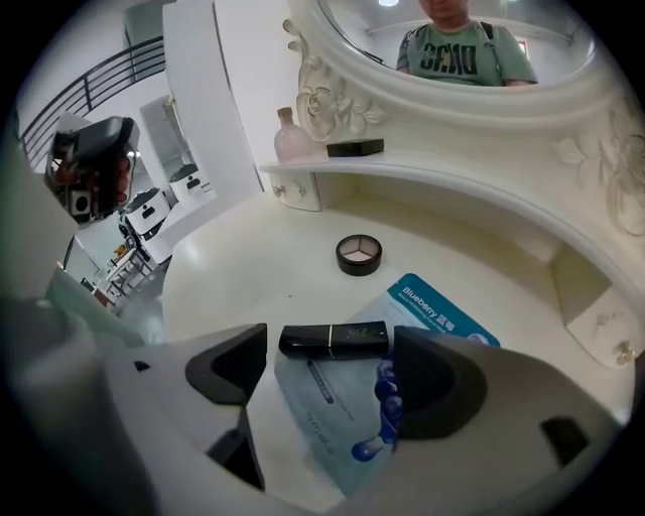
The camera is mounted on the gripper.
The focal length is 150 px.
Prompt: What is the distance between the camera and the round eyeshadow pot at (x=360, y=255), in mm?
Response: 154

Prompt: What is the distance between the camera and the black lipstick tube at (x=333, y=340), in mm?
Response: 95

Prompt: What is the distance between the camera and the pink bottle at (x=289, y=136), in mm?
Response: 256

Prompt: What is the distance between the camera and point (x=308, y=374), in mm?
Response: 95

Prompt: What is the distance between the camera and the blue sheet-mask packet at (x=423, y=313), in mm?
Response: 110

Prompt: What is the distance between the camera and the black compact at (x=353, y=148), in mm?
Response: 173

